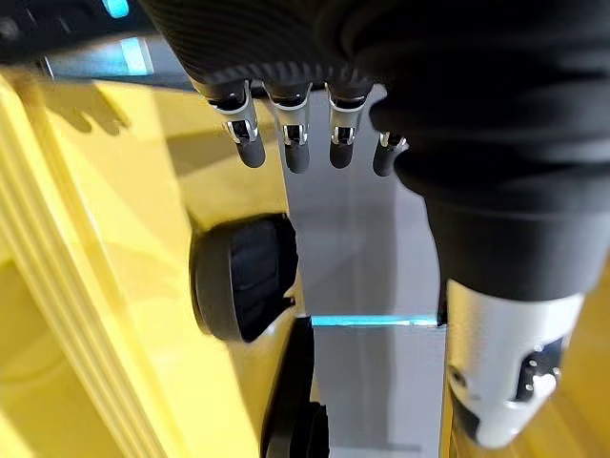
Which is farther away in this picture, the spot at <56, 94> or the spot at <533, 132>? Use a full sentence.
Between the spot at <56, 94> and the spot at <533, 132>, the greater distance from the camera belongs to the spot at <56, 94>.
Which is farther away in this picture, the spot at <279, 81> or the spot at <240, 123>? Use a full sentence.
Between the spot at <279, 81> and the spot at <240, 123>, the greater distance from the camera belongs to the spot at <240, 123>.
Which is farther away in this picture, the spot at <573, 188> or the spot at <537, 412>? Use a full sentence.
Between the spot at <573, 188> and the spot at <537, 412>, the greater distance from the camera belongs to the spot at <537, 412>.
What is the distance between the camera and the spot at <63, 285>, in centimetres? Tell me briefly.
Measured from the camera, the spot at <63, 285> is 15cm away.
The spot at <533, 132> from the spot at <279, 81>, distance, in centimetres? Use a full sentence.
The 3D distance between the spot at <533, 132> and the spot at <279, 81> comes to 6cm.
